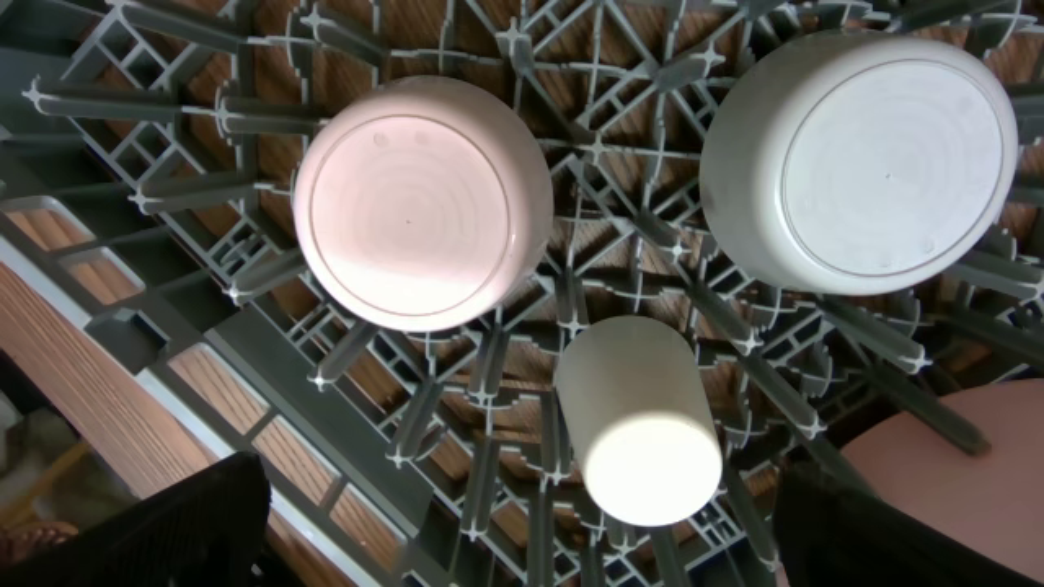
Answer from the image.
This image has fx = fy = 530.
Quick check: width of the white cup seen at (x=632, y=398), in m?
0.061
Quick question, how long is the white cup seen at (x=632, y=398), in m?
0.098
